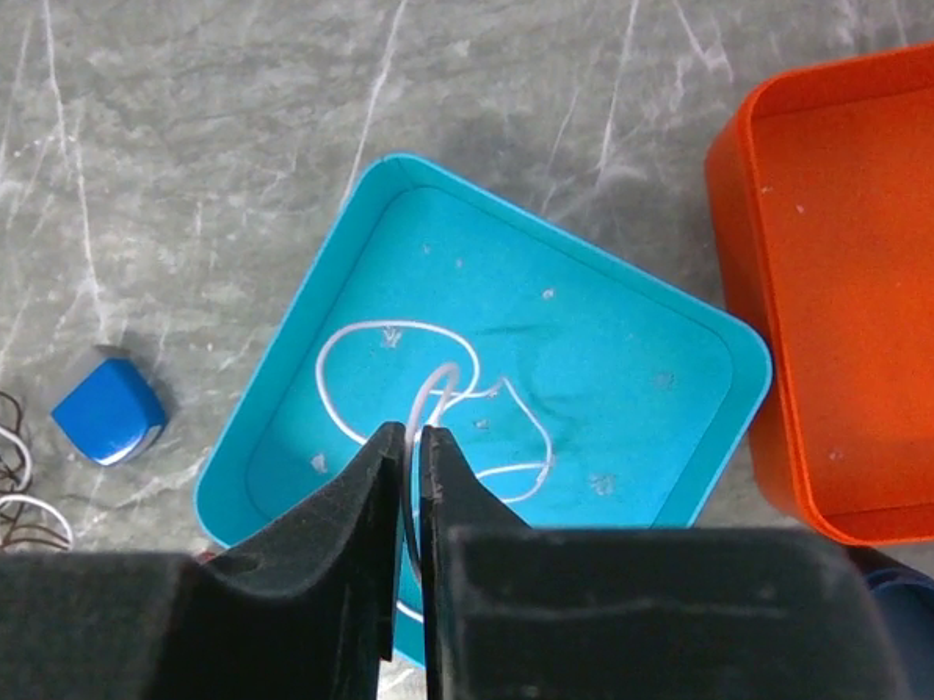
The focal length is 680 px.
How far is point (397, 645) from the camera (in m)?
0.321
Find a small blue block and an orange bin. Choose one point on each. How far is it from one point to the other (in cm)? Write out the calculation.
Small blue block: at (112, 418), depth ≈ 33.4 cm
Orange bin: at (900, 160), depth ≈ 30.2 cm
Difference in the image plane ≈ 38.7 cm
Depth difference = 33.4 − 30.2 = 3.2 cm
Total distance = √(difference in the image plane² + depth difference²) = √(38.7² + 3.2²) = 38.8 cm
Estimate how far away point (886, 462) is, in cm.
30.1
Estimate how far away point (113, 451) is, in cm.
33.4
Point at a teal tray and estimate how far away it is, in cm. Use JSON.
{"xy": [633, 367], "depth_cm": 31.7}
